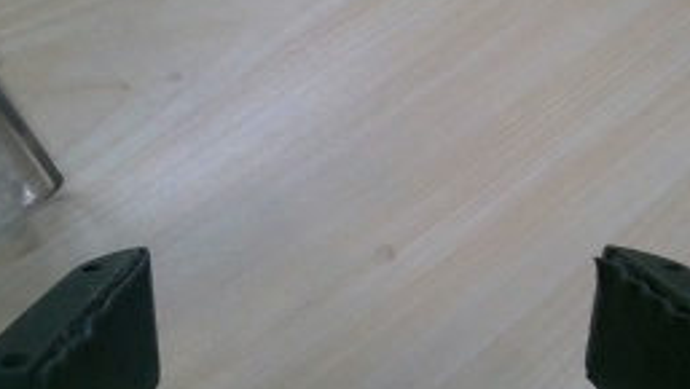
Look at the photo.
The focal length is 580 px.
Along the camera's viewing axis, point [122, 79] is 7 in out.
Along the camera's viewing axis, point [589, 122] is 8 in out.
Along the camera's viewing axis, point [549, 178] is 8 in out.
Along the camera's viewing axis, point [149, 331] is 4 in out.
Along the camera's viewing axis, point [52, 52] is 7 in out.
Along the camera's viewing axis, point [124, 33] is 7 in out.
